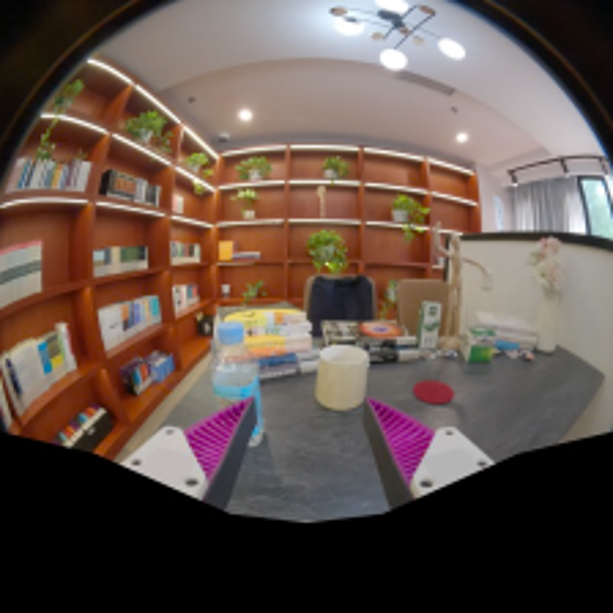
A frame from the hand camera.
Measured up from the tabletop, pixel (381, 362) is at 0.0 cm.
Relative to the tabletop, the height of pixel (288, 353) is 4.2 cm.
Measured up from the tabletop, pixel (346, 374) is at 6.6 cm.
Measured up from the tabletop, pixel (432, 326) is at 6.9 cm.
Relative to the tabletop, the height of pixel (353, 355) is 7.3 cm.
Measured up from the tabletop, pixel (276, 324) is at 9.3 cm.
